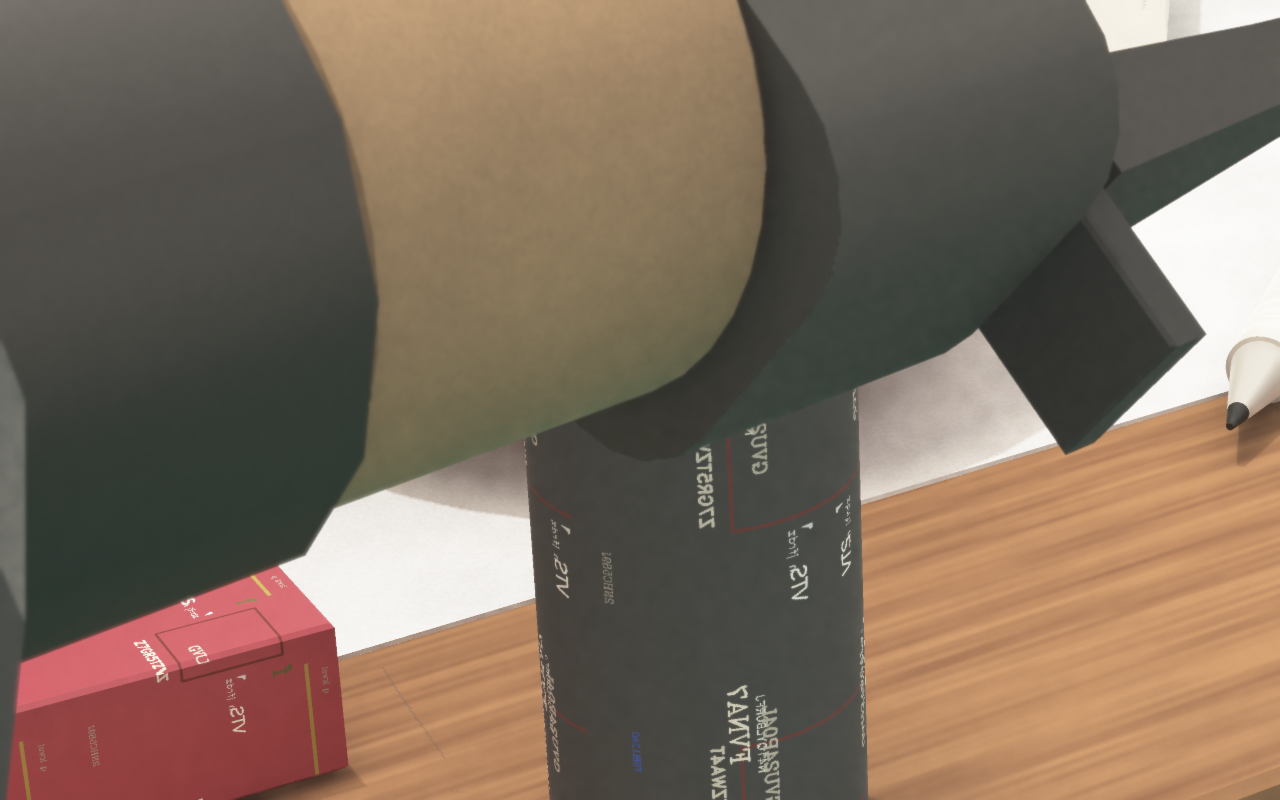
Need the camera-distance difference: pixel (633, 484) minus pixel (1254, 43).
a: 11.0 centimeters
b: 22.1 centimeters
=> a
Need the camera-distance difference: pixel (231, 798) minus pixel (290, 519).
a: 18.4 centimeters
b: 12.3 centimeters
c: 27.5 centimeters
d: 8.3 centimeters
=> c
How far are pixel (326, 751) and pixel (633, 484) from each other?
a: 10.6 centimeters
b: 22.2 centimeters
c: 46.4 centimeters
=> a
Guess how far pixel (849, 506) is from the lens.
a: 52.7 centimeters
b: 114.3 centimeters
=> a
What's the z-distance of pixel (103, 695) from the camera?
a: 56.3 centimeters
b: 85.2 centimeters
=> a
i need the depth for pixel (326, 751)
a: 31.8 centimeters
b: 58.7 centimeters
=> b
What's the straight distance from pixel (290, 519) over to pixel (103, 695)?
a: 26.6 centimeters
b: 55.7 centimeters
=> a
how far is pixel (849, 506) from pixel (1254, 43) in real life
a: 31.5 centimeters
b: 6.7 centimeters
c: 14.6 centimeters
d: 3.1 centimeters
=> c
